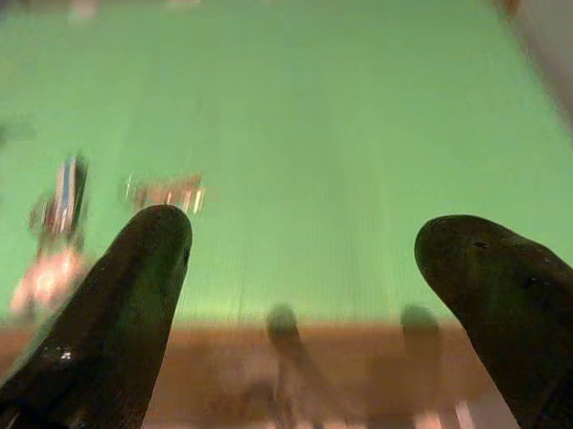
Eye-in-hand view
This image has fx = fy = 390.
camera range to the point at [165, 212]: 94 mm
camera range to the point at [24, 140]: 330 mm
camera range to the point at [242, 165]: 284 mm
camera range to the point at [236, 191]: 268 mm
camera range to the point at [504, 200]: 242 mm
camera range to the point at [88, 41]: 443 mm
